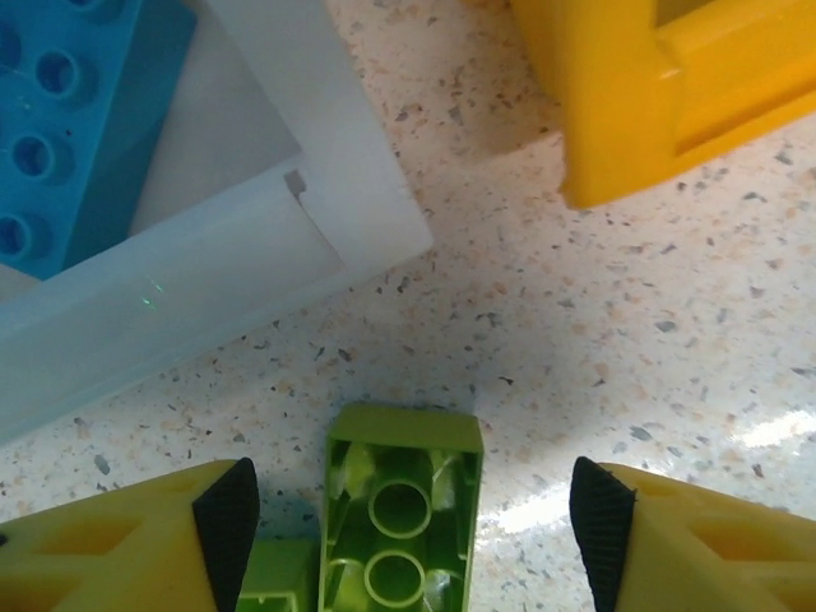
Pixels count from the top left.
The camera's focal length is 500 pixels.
Q: From the wrist camera, does the white-grey bin at (x=255, y=255) show up left or right of the gripper? Answer in a sentence.
A: Measured against the claw, the white-grey bin at (x=255, y=255) lies left.
Q: In your own frame, how far and which ways do you need to move to touch the blue brick at (x=77, y=128)? Roughly is fine. Answer in a sentence.
A: The fingertips will meet the blue brick at (x=77, y=128) after a gripper-frame move of 7 centimetres to the left, 6 centimetres up and 3 centimetres forward.
Q: The yellow bin at (x=638, y=115): how do the jaws need to move on all three axes to get there? Roughly is fine. Answer in a sentence.
A: Your fingertips get to the yellow bin at (x=638, y=115) if you move the hand 3 centimetres to the right, 7 centimetres up and 1 centimetre forward.
Q: In the wrist-mounted camera's frame, is an up or a down shift needed to point at the green brick at (x=402, y=510)? Answer in a sentence.
A: In this camera frame, the fingers aim at the green brick at (x=402, y=510) once they move down.
